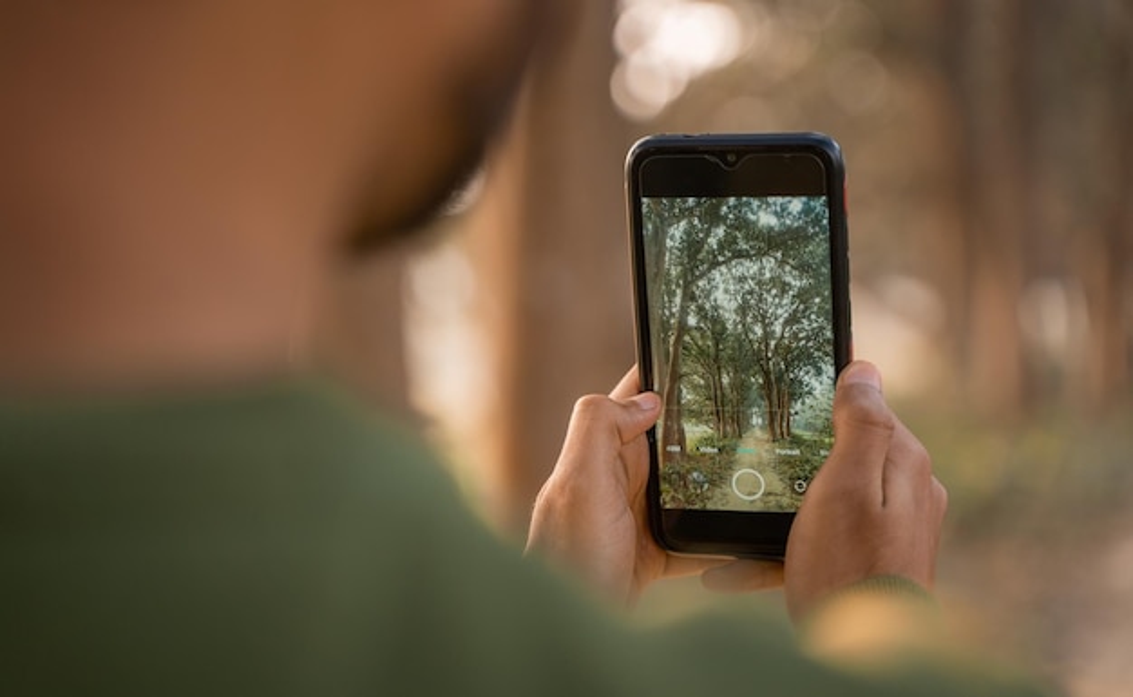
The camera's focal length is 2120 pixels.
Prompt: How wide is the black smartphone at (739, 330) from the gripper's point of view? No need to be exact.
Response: 8 centimetres

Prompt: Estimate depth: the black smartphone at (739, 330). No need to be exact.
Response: 79 centimetres

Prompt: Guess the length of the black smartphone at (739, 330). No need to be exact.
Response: 16 centimetres

